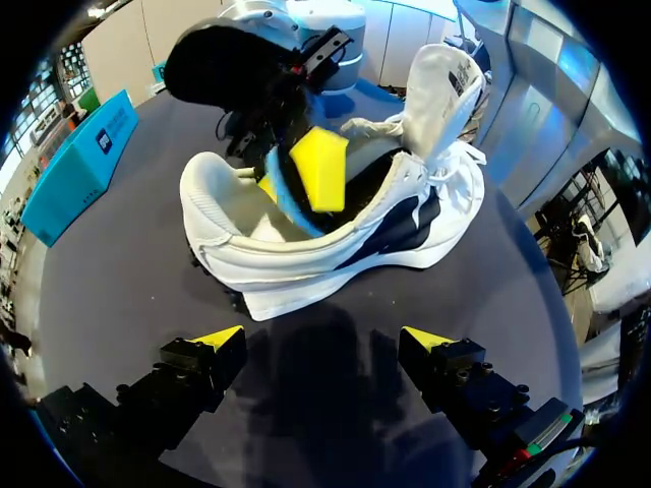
Input: Relative to the camera, is the surface at column 489, row 278 farther off than the surface at column 174, row 197?
Output: Nope
Input: depth of the surface at column 409, row 208
I need it in centimetres.
Output: 12.7
Input: Distance from the surface at column 489, row 278 to the surface at column 327, row 110, in centimetres?
Output: 36.0
Input: depth of the surface at column 373, row 209
I need it in centimetres.
Output: 9.8
Input: Which is closest to the camera between the surface at column 327, row 110 and the surface at column 321, row 232?
Output: surface at column 321, row 232
Input: What's the z-distance of the surface at column 192, row 135 from the camera, in centimetres?
Output: 29.7
